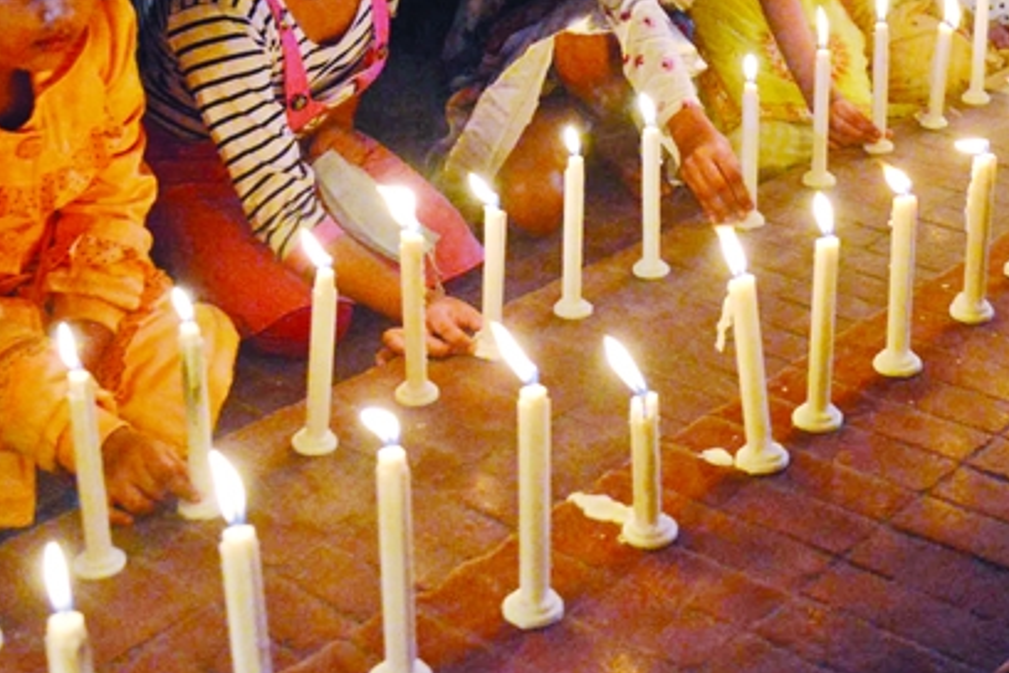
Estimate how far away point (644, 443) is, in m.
2.584
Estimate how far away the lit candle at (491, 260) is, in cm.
331.1
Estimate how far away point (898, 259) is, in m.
3.122
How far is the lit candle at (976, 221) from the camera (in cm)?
326.4
